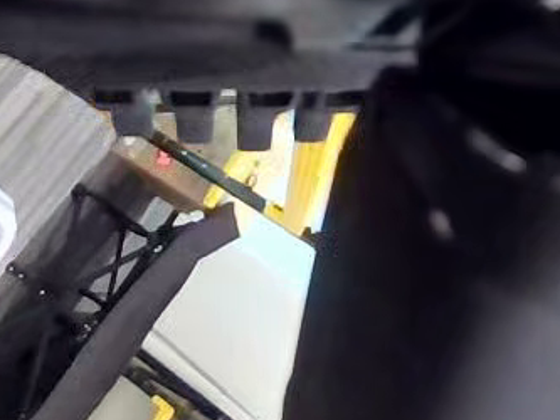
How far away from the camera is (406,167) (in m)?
0.049

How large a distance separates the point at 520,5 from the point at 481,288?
26 mm

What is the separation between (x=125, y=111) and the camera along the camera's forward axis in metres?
0.110

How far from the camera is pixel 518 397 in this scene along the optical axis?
46mm

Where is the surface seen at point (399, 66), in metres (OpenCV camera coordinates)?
(0.012, -0.014, 0.053)

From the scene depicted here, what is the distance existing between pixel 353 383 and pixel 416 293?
13mm

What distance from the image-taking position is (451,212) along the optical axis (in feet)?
0.150

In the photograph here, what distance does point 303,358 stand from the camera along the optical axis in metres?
0.063

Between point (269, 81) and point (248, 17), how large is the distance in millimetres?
31

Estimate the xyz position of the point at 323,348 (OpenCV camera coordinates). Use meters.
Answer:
(0.005, 0.016, 0.058)

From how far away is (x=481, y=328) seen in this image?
46mm

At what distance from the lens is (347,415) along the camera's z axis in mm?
56

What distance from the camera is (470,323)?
0.046 m

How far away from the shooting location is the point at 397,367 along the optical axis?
51mm

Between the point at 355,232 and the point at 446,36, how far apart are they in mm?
21

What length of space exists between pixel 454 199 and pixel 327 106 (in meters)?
0.068

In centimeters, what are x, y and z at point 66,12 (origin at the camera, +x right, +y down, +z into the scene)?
(-2.0, -1.9, 4.6)

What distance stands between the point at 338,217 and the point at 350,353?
0.046 ft
